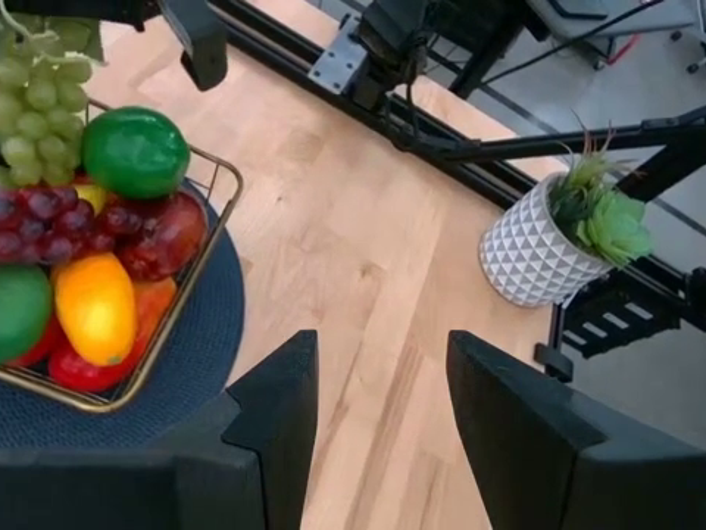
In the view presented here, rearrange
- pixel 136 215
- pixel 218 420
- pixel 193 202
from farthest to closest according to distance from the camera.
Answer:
pixel 193 202 > pixel 136 215 > pixel 218 420

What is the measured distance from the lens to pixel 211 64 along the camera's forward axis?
0.27 metres

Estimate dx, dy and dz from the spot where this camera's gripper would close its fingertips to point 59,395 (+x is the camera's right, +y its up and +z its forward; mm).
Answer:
(-184, -59, 169)

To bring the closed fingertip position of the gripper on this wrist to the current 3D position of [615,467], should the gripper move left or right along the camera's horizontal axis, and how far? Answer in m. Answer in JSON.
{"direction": "right", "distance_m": 0.022}

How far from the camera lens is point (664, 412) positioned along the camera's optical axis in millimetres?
1829

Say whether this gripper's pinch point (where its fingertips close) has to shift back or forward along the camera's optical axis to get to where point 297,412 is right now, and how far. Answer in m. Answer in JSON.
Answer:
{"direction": "back", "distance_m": 0.033}

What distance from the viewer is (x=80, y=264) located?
1.052ft

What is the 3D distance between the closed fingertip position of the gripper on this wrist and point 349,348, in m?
0.40

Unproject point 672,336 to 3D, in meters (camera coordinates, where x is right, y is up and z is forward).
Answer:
(1.370, -0.307, 2.066)

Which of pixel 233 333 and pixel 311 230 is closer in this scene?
pixel 233 333

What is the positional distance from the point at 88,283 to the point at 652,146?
1.980 feet

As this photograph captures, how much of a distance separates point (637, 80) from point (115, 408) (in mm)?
3705

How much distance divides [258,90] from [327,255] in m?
0.25

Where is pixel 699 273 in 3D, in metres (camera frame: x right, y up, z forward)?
(0.549, -0.013, 0.767)

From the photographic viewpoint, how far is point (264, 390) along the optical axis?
0.241 feet

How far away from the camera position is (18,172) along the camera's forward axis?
30.7cm

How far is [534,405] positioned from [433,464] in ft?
1.49

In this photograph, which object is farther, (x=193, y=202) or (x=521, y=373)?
(x=193, y=202)

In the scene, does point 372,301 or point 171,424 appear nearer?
point 171,424

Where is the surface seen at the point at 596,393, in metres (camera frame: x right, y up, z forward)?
(0.879, -0.466, 1.737)

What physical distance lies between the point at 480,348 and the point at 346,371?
1.347ft

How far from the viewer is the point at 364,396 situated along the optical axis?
48.5 cm

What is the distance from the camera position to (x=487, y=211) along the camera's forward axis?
693 mm

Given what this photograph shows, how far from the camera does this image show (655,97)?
311.1 centimetres

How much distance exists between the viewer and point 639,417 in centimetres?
176.5

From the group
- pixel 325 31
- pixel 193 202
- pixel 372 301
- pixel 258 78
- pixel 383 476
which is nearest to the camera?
pixel 193 202

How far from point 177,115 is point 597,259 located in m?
0.51
